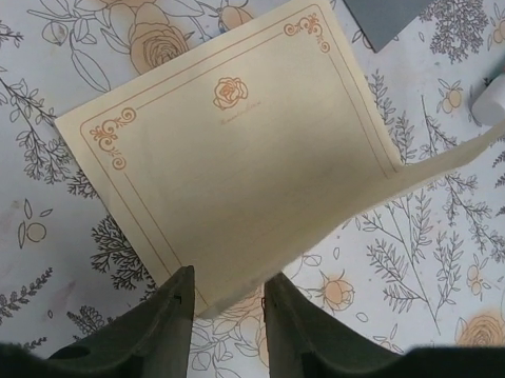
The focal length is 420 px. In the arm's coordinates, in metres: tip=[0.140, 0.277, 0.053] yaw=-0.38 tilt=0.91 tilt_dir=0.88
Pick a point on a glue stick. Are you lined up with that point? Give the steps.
Glue stick: at (498, 102)
Where the gripper would land if it went straight down: (197, 263)
Gap right in the picture ≈ 0.167 m
Gap up in the picture ≈ 0.084 m
Picture right, in the arm's axes = (cos(yaw), sin(yaw)) = (cos(-0.38), sin(-0.38)) = (0.929, -0.371)
Picture up, in the arm's axes = (-sin(yaw), cos(yaw)) = (0.371, 0.929)
Move = gap right × picture right + gap up × picture up = 0.167 × (0.929, -0.371) + 0.084 × (0.371, 0.929) = (0.186, 0.016) m
Goal = tip + move = (0.140, 0.277) + (0.186, 0.016) = (0.326, 0.293) m
Distance to move = √(0.186² + 0.016²) = 0.187 m
Lined up (within 0.02 m)? 0.187 ≥ 0.02, so no
